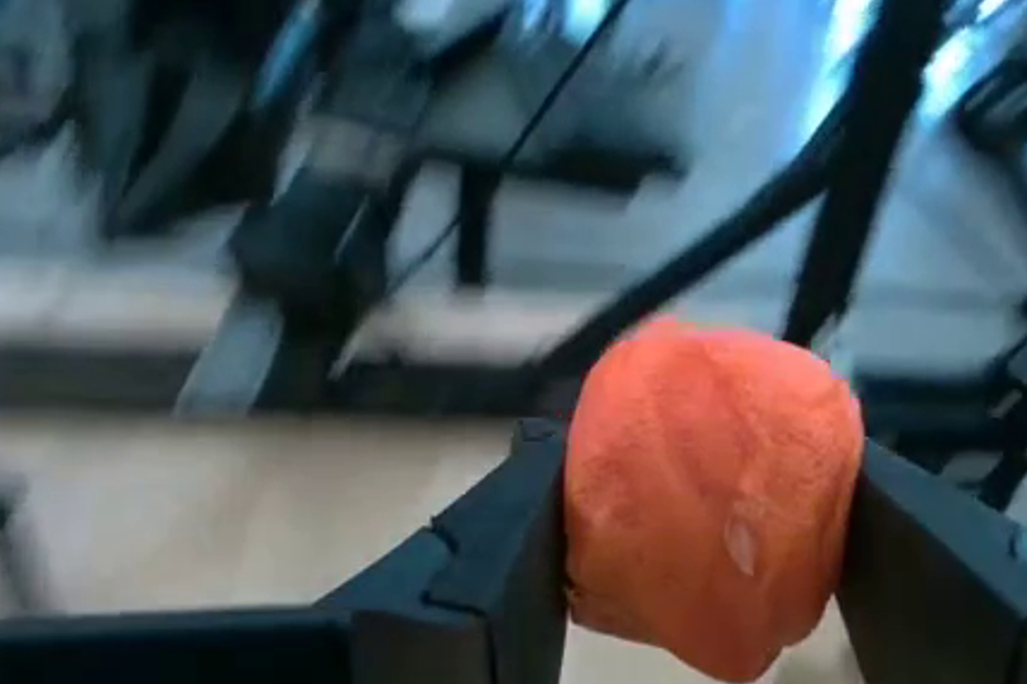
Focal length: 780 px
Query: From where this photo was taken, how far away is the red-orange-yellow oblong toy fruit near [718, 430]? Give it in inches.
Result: roughly 3.5 in
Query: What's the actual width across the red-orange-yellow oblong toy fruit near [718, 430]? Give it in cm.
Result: roughly 3.4 cm
